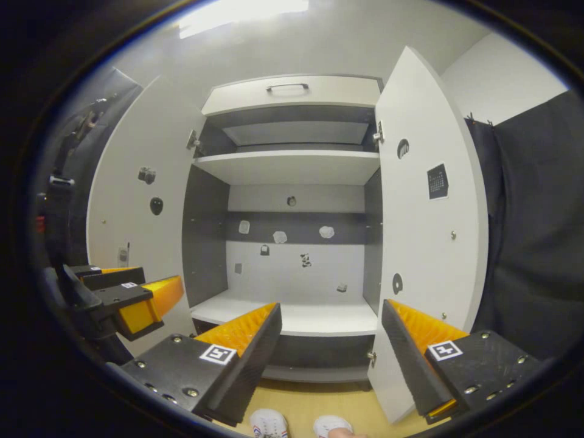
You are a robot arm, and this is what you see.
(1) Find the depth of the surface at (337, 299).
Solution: 60.7 cm
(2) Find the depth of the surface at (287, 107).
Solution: 42.1 cm
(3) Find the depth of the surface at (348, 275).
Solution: 61.0 cm
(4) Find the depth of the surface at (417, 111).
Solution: 18.4 cm
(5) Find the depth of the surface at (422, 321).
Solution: 8.7 cm
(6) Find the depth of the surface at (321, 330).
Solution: 40.0 cm
